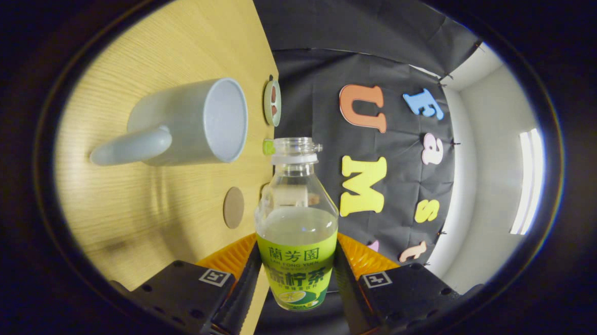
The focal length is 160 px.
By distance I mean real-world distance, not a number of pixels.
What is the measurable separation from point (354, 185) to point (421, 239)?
2.825ft

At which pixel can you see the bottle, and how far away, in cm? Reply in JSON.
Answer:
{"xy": [296, 222], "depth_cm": 9.7}

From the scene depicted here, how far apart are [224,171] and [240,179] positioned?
0.093 metres

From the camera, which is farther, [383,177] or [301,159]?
[383,177]

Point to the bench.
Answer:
[138, 211]

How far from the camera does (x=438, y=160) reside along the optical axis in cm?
85.1

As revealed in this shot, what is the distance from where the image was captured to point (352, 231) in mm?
853

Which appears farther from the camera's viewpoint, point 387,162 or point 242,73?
point 387,162

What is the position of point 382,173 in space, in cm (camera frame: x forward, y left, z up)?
(84.6, -47.8, -4.0)

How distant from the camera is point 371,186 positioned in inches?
33.41

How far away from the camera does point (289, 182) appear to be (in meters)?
0.109

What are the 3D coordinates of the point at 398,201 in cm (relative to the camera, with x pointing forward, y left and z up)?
(86.3, -62.5, -24.0)

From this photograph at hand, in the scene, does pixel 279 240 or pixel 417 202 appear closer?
pixel 279 240

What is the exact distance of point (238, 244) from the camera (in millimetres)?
110

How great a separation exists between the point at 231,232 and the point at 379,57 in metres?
1.311

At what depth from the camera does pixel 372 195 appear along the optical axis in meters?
0.853

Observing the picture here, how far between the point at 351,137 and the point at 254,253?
81.6cm

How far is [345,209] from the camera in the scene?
33.37 inches

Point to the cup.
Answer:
(194, 123)

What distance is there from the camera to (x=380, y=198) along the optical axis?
2.816ft
